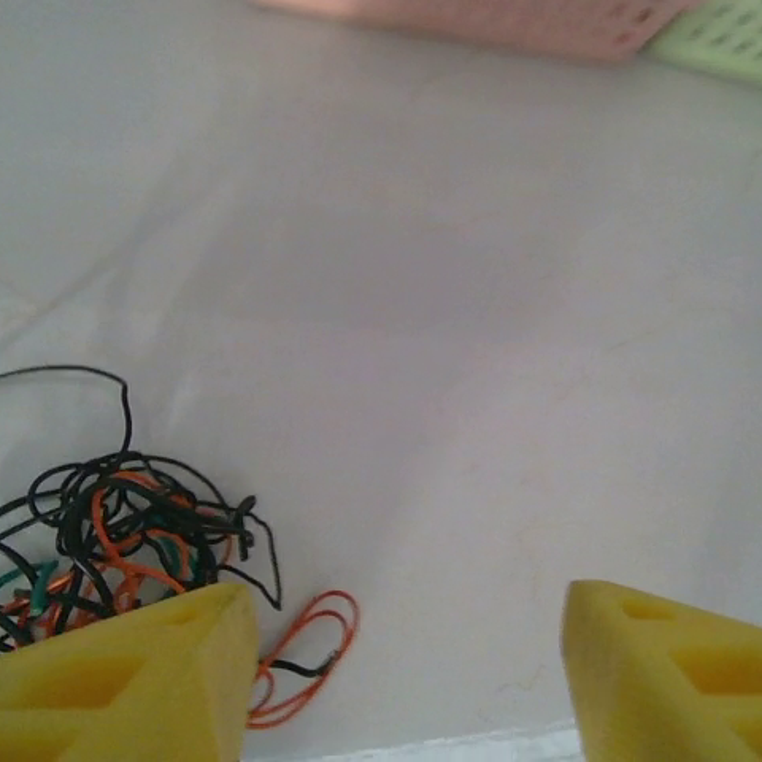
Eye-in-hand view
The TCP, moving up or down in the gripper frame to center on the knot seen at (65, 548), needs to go 54 millimeters down.
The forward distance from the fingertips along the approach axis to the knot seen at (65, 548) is 76 millimeters.
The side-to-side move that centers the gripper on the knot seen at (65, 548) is 102 millimeters left.
